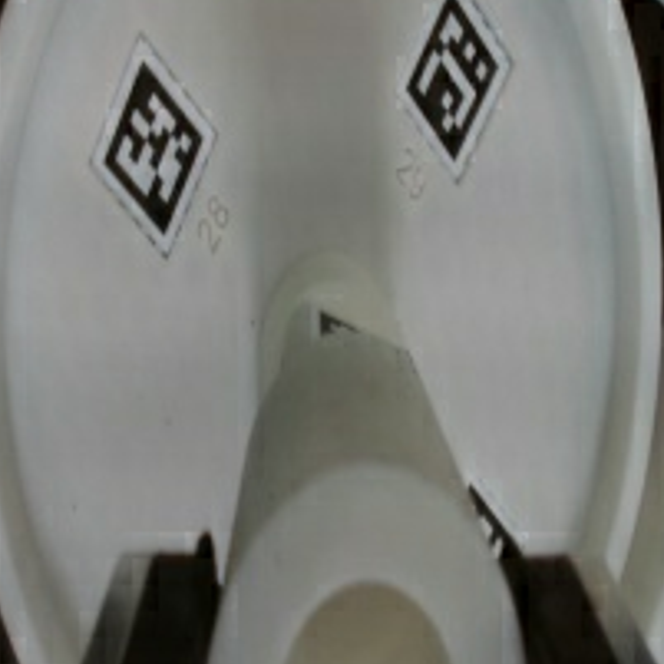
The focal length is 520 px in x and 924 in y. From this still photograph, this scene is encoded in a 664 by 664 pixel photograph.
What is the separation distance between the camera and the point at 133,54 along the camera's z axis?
0.140 meters

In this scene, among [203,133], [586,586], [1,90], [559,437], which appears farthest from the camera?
[559,437]

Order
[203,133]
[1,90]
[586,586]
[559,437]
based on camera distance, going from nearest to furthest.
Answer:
[586,586] → [1,90] → [203,133] → [559,437]

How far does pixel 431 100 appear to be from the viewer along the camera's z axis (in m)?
0.151

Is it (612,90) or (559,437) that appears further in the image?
(559,437)

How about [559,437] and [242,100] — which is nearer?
[242,100]

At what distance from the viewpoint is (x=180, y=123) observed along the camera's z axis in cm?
14.5

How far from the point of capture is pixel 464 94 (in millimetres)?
151

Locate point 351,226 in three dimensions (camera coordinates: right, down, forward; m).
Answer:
(0.006, -0.018, 0.154)

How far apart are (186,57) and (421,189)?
2.76 inches

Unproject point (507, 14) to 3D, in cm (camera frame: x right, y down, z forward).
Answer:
(5.0, -5.1, 14.9)

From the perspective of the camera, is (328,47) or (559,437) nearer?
(328,47)

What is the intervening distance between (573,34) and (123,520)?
0.154 m

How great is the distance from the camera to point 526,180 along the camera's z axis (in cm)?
15.7

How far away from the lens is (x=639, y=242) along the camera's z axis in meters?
0.156

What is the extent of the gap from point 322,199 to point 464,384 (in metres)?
0.055

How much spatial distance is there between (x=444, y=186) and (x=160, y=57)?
3.28 inches

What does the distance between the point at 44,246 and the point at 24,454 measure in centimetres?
3.4

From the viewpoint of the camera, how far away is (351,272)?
156 mm

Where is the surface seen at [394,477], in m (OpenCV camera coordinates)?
(0.008, 0.010, 0.065)

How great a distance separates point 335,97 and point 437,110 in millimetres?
30

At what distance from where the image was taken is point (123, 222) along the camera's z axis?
14.7cm

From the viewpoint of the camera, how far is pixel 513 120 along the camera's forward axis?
15.4 cm
